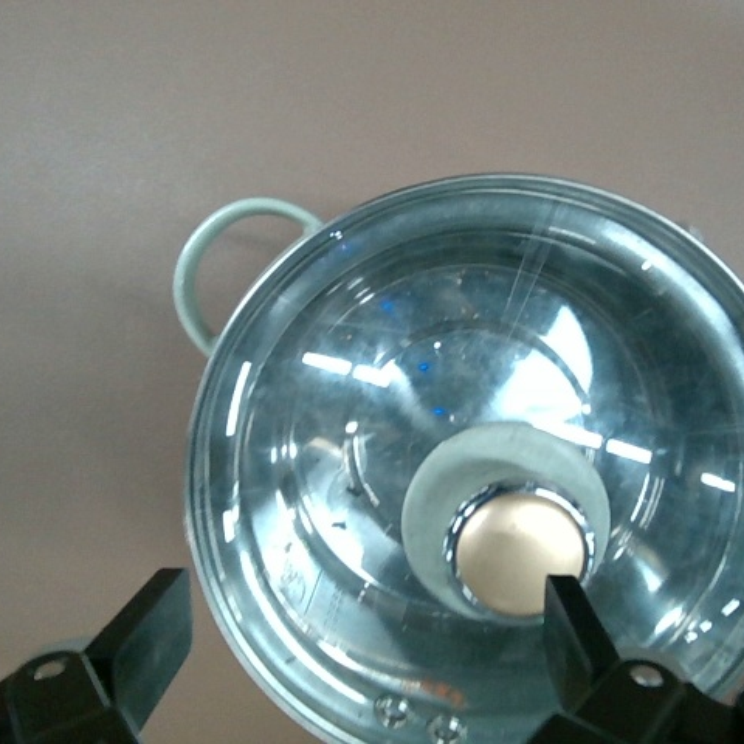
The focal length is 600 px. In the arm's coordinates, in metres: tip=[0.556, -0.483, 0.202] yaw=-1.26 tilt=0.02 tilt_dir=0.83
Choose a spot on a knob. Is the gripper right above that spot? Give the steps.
Knob: at (524, 549)
Spot straight below the gripper: (390, 478)
Offset right in the picture ≈ 0.043 m
Offset up in the picture ≈ 0.013 m (as if seen from straight overhead; perspective puts the point's pixel below the landing spot)
Picture right, in the arm's axes = (cos(yaw), sin(yaw)) = (cos(-1.26), sin(-1.26)) = (0.306, -0.952)
Picture up, in the arm's axes = (-sin(yaw), cos(yaw)) = (0.952, 0.306)
Move = offset right × picture right + offset up × picture up = 0.043 × (0.306, -0.952) + 0.013 × (0.952, 0.306) = (0.026, -0.037) m
Goal = tip + move = (0.556, -0.483) + (0.026, -0.037) = (0.582, -0.520) m
Distance to move = √(0.026² + (-0.037)²) = 0.045 m
Lined up (within 0.02 m)? 0.045 ≥ 0.02, so no
